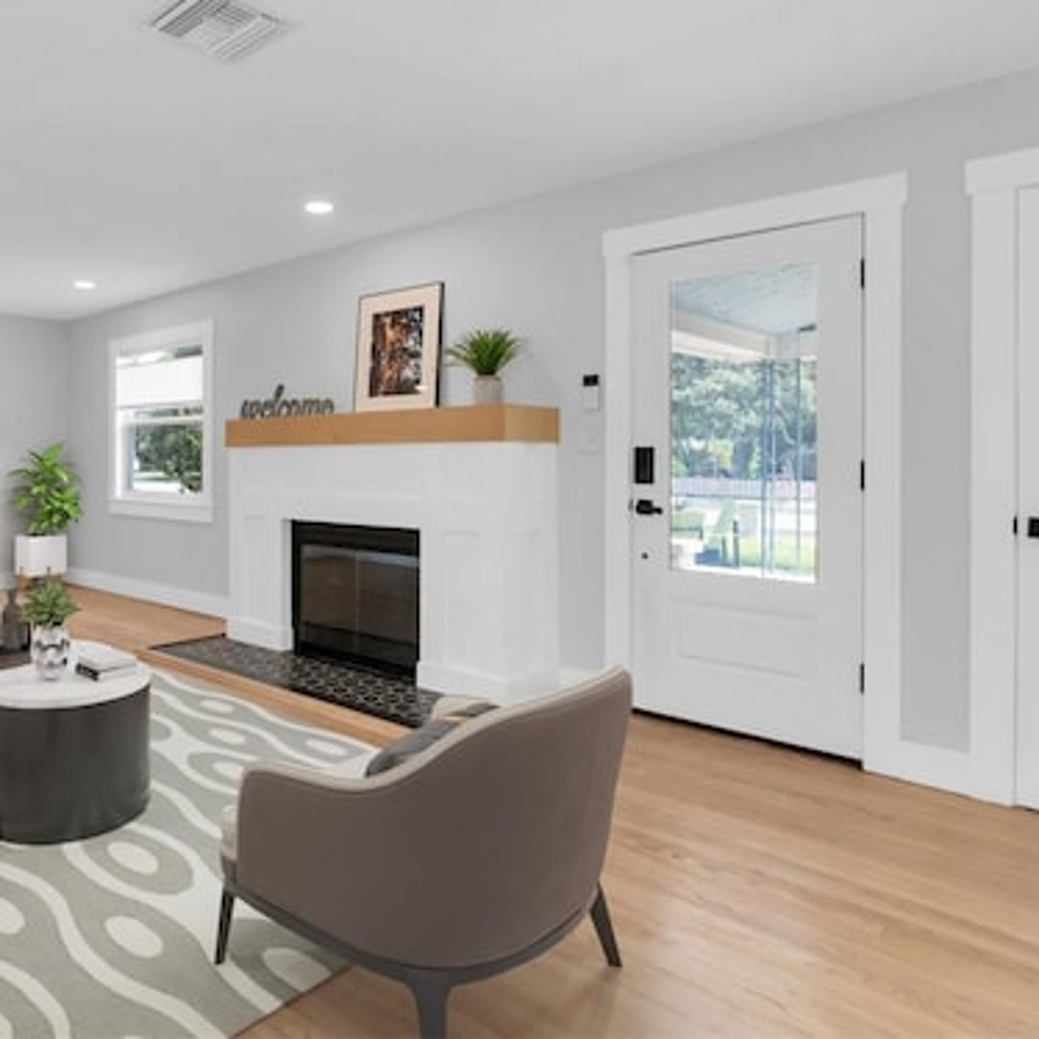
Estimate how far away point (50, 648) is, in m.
2.96
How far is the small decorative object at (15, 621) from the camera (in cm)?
338.3
